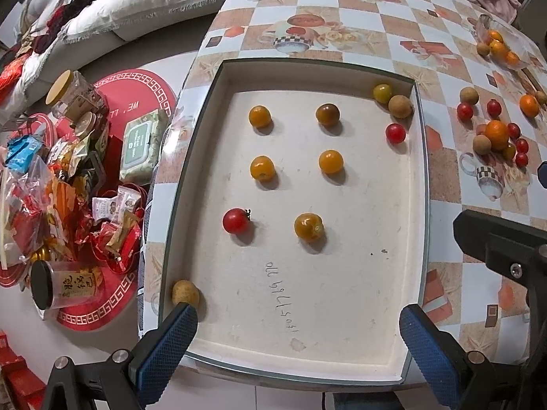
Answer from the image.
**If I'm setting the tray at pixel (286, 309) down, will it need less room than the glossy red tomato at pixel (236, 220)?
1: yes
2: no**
2

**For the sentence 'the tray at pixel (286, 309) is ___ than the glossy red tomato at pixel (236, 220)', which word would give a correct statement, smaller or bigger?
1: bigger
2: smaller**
1

